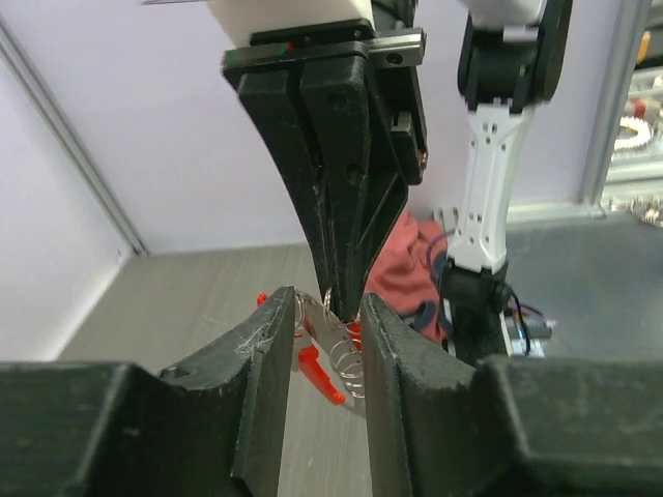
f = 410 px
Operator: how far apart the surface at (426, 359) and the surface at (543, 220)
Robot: 79.8 centimeters.
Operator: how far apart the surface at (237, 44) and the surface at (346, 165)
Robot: 6.6 centimeters.
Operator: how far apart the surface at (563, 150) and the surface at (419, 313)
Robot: 41.3 centimeters.
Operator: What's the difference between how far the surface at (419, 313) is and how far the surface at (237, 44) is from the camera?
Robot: 47.0 centimeters.
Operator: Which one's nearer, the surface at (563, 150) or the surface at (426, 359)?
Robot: The surface at (426, 359).
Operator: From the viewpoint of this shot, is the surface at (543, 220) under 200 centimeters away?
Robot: Yes.
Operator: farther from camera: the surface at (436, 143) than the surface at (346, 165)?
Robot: Yes.
